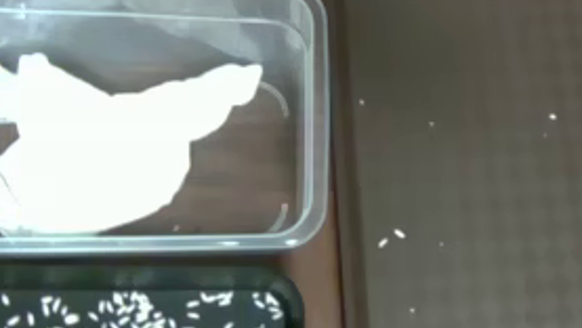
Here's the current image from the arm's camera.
[request] Any idea how far pixel (x=423, y=89) is from pixel (x=536, y=186) in centimetres? No need to be exact. Return JSON.
[reply] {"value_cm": 9}
[request] Give me the direct distance from pixel (x=459, y=219) to pixel (x=377, y=137). I need it in centimetres. No need to be exact. Return JSON.
[reply] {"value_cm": 7}
[request] I want to know how far pixel (x=330, y=295) is from the camera. I need it in centimetres. No need to be exact. Return JSON.
[reply] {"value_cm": 40}
[request] Please tell me the depth of pixel (x=423, y=89) as seen from the camera. I need it in centimetres. No need to be exact. Return JSON.
[reply] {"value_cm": 43}
[request] So how far away from us is pixel (x=240, y=314) in this picture in centimetres? No need to be exact. Return JSON.
[reply] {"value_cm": 39}
